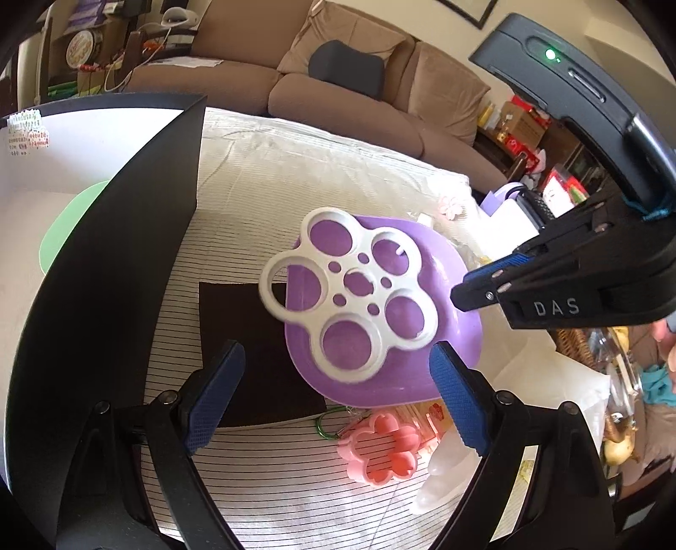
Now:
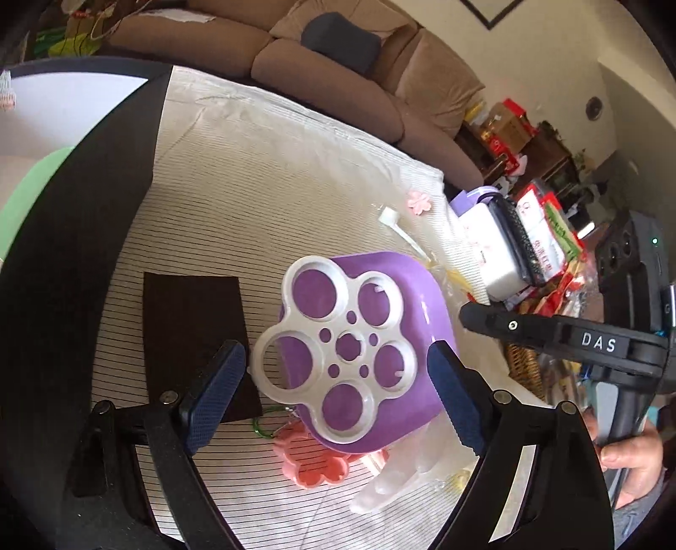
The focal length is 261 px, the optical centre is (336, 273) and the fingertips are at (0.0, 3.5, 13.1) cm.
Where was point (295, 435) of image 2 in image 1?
[358, 432]
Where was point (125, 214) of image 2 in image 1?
[174, 233]
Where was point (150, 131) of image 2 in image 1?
[192, 156]
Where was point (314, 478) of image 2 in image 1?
[382, 475]
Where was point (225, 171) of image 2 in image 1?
[263, 195]
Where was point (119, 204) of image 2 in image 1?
[167, 222]
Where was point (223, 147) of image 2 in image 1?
[257, 174]
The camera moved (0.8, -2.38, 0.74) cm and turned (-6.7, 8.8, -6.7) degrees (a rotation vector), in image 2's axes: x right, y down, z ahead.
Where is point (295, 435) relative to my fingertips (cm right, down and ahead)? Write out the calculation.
Same point in image 1: (358, 432)
Lens distortion: too large to triangulate
Depth: about 14.6 cm
Right of the camera: about -2.7 cm
Down from the camera: about 10.6 cm
From the fingertips = (right, down, depth) - fingertips = (-2.7, 10.6, 14.6) - (0.0, 3.5, 13.1) = (-2.7, 7.1, 1.5) cm
Between the fingers? no
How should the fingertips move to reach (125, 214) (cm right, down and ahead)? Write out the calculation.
Same point in image 1: (174, 233)
Lens distortion: too large to triangulate
Depth: about 14.1 cm
Right of the camera: about -15.4 cm
Down from the camera: about -4.3 cm
From the fingertips = (right, down, depth) - fingertips = (-15.4, -4.3, 14.1) - (0.0, 3.5, 13.1) = (-15.4, -7.8, 1.0) cm
Between the fingers? no
